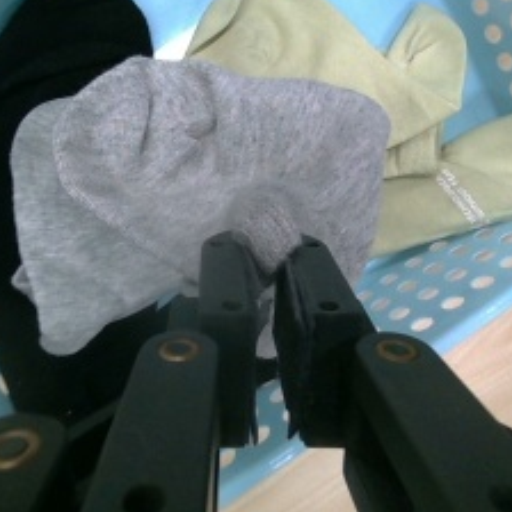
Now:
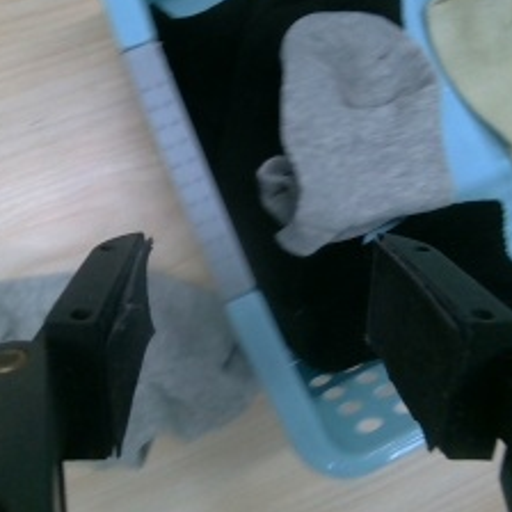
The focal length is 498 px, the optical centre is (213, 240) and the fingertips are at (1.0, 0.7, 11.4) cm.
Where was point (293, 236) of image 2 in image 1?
[48, 344]
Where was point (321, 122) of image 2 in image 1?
[58, 225]
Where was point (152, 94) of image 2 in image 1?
out of view
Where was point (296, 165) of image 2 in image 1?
[30, 282]
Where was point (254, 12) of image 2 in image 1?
out of view
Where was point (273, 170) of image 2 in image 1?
[21, 278]
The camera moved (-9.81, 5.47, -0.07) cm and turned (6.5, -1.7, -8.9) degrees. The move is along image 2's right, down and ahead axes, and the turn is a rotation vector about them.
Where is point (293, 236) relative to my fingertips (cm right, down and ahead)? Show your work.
Match in image 1: (48, 344)
Lens distortion: small
Corrected for the turn = (48, 344) rotated by (-6.5, 1.7, 8.9) degrees = (41, 377)
Disparity in x = 41 − 293 = -252 px
Pixels from centre = 41 − 213 = -172 px
Depth = (focal length × move right − pixels from centre × move ahead) / disparity = (498 × (-9.81) − (-172) × (-0.07)) / (-252) = (-4885.38 − 12.04) / (-252) = -4897.42 / (-252) = 19.4 cm
Right of the camera = (x − centre x) × depth / focal length = (293 − 213) × 19.4 / 498 = 3.1 cm
Down from the camera = (y − centre y) × depth / focal length = (236 − 240) × 19.4 / 498 = -0.2 cm
Offset = (right, down, depth) − fingertips = (3.1, -0.2, 19.4) − (1.0, 0.7, 11.4) = (2.1, -0.9, 8.0) cm
Between the fingers? no
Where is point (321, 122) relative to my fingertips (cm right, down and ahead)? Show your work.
Match in image 1: (58, 225)
Lens distortion: small
Corrected for the turn = (58, 225) rotated by (-6.5, 1.7, 8.9) degrees = (74, 259)
Disparity in x = 74 − 321 = -247 px
Pixels from centre = 74 − 213 = -139 px
Depth = (focal length × move right − pixels from centre × move ahead) / disparity = (498 × (-9.81) − (-139) × (-0.07)) / (-247) = (-4885.38 − 9.73) / (-247) = -4895.11 / (-247) = 19.8 cm
Right of the camera = (x − centre x) × depth / focal length = (321 − 213) × 19.8 / 498 = 4.3 cm
Down from the camera = (y − centre y) × depth / focal length = (122 − 240) × 19.8 / 498 = -4.7 cm
Offset = (right, down, depth) − fingertips = (4.3, -4.7, 19.8) − (1.0, 0.7, 11.4) = (3.3, -5.4, 8.4) cm
Between the fingers? no
